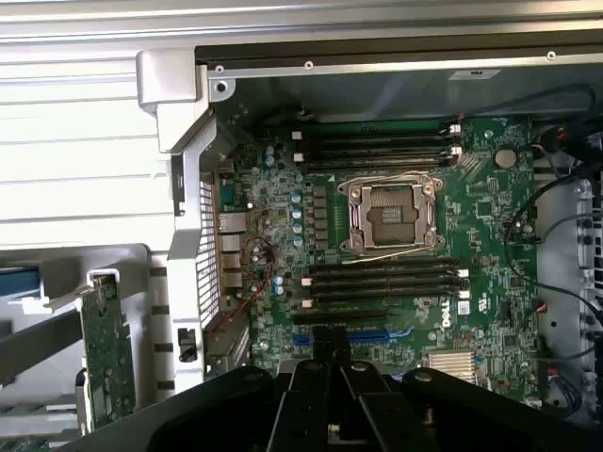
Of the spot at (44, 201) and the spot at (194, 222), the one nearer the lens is the spot at (194, 222).
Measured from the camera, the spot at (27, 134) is 371 mm away.
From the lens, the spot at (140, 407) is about 371 mm away.
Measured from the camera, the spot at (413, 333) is 362 mm away.
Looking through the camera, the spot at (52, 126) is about 371 mm away.
